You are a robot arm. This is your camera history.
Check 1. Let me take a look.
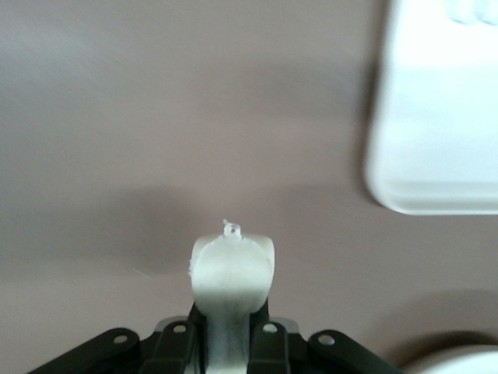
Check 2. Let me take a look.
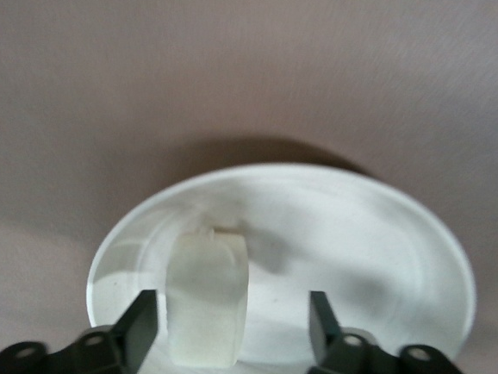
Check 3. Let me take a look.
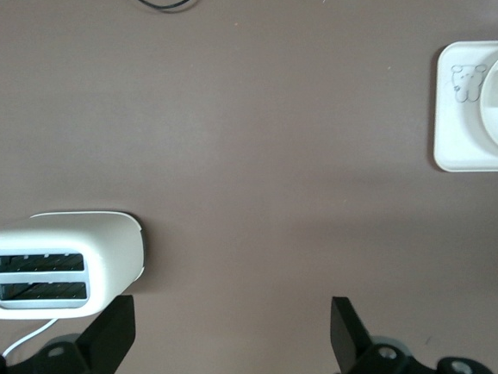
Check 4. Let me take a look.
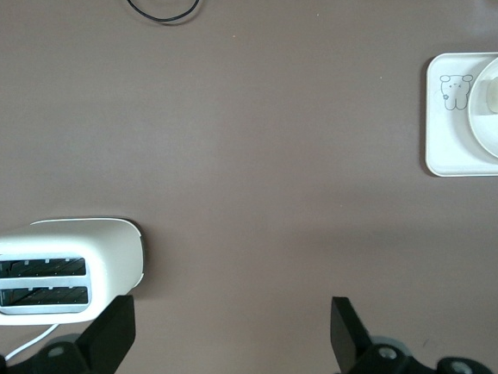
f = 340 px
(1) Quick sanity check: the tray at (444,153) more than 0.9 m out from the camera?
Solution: no
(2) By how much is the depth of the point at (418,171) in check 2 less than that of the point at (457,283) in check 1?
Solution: 0.109 m
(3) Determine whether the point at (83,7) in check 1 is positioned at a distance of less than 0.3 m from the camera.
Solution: yes
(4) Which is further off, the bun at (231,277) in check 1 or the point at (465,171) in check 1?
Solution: the point at (465,171) in check 1
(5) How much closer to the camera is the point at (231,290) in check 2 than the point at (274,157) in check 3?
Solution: 0.451 m
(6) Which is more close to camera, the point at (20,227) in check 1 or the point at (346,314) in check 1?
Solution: the point at (20,227) in check 1
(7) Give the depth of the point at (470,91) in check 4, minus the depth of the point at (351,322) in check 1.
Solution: 0.328 m
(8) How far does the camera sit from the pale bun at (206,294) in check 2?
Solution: ~0.148 m
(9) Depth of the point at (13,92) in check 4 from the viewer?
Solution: ~0.614 m
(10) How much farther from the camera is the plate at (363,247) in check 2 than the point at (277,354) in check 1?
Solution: 0.074 m
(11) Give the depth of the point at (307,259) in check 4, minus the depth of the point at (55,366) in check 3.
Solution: 0.528 m
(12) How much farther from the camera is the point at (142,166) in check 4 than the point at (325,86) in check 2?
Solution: 0.480 m
